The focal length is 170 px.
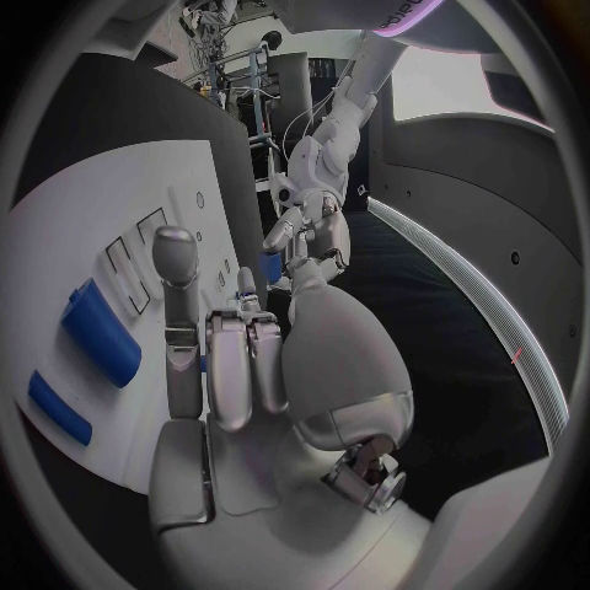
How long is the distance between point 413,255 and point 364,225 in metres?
0.869

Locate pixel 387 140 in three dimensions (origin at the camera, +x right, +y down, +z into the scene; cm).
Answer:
(131.9, -166.6, 163.5)

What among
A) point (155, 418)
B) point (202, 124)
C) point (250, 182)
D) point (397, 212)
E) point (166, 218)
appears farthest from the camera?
point (397, 212)

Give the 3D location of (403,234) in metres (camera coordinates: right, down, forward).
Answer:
(1.409, -0.599, 1.720)

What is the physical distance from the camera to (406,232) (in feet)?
5.467

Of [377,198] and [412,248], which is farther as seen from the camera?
[377,198]

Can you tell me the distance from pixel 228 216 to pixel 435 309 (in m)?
1.282

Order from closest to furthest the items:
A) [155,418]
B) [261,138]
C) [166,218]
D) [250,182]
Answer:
[155,418], [166,218], [250,182], [261,138]

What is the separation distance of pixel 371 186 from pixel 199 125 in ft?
9.532

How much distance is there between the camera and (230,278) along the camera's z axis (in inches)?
13.35

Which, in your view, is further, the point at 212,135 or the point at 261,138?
the point at 261,138

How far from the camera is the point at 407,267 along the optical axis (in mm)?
1274

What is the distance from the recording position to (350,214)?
8.357 feet

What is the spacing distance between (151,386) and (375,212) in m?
2.954

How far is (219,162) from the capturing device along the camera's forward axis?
306 millimetres

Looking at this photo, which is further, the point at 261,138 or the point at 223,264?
the point at 261,138

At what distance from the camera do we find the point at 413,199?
145.3 cm

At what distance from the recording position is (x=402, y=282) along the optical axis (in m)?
1.147

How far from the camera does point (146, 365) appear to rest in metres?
0.114

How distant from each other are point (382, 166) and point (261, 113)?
1880mm

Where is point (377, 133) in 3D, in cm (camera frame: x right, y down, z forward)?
(130.2, -191.8, 180.5)

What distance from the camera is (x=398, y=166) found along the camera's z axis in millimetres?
1570

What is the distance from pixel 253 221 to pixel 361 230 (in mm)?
1823
